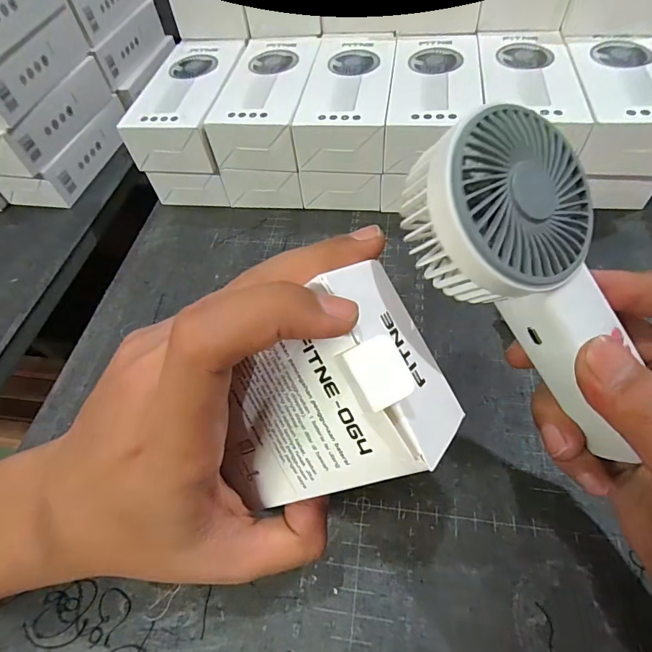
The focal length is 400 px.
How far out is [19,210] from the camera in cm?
40.7

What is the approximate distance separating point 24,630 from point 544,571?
0.863 feet

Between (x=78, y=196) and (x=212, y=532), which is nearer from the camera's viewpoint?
(x=212, y=532)

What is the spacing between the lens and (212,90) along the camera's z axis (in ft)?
1.091

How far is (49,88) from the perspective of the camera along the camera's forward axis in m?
0.366

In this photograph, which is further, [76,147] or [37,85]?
[76,147]

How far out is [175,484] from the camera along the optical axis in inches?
5.04

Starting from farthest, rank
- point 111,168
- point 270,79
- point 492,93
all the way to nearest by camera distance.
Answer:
point 111,168 > point 270,79 > point 492,93

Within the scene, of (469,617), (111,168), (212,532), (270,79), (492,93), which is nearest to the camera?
(212,532)

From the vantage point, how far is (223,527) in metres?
0.152

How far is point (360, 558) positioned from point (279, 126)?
0.959 feet

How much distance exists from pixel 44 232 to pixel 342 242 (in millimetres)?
361

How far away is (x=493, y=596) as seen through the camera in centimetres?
19.7

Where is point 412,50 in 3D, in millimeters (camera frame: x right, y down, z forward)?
(74, -236, 344)

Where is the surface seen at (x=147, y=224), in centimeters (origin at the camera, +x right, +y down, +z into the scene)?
(-16.6, -9.4, 37.6)

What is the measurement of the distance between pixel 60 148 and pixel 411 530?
436 millimetres

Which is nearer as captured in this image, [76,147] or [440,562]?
[440,562]

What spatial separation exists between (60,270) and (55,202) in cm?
8.3

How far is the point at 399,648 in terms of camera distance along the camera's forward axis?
18.8cm

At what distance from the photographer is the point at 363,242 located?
0.149 metres

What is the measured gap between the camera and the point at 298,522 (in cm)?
16.1

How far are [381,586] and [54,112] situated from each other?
0.460m

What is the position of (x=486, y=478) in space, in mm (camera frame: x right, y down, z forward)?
(90, 86, 226)
